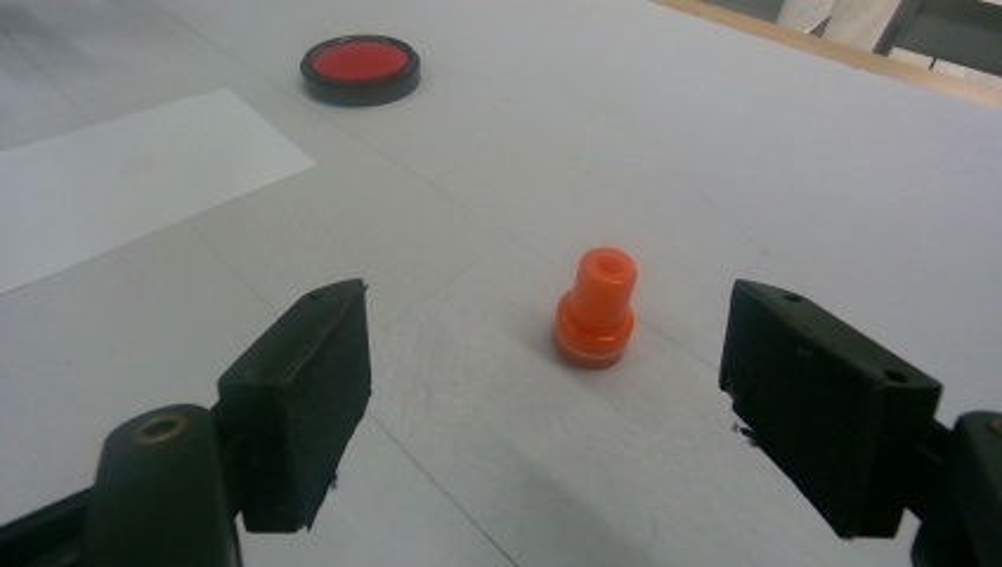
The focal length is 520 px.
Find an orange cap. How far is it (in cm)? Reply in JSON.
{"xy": [594, 324], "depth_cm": 16.6}
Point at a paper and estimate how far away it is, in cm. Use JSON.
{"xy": [109, 183], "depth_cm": 23.4}
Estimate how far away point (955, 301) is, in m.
0.202
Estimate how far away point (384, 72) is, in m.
0.293
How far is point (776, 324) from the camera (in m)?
0.083
